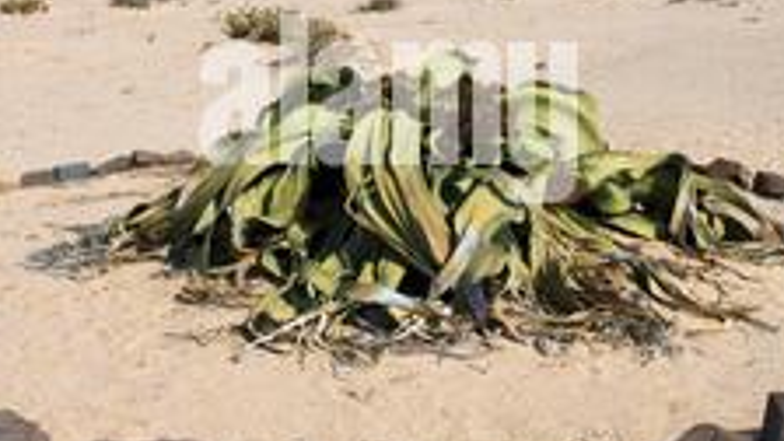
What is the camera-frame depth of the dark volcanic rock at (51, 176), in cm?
728.9
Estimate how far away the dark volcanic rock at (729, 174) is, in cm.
675.8
